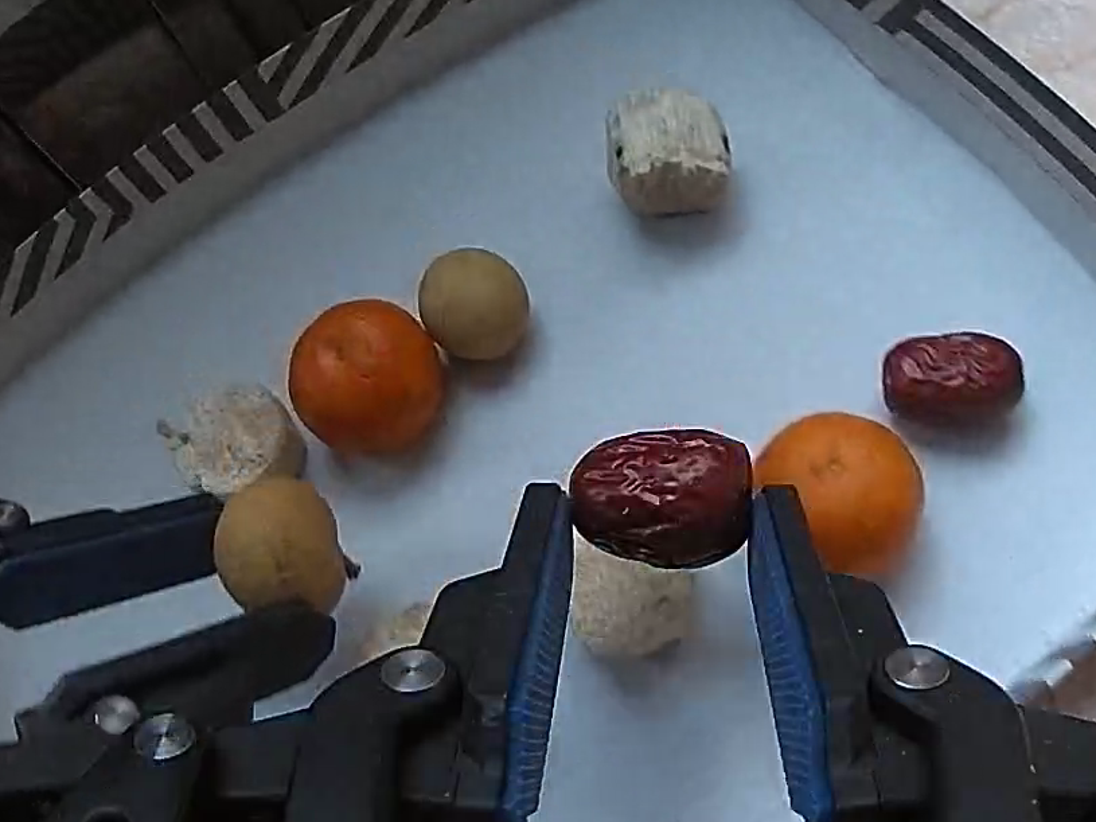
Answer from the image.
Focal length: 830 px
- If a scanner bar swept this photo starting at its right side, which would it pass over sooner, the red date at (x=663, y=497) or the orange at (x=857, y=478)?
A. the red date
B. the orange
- B
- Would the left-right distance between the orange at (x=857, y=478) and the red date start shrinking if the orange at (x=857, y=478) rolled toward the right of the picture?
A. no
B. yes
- A
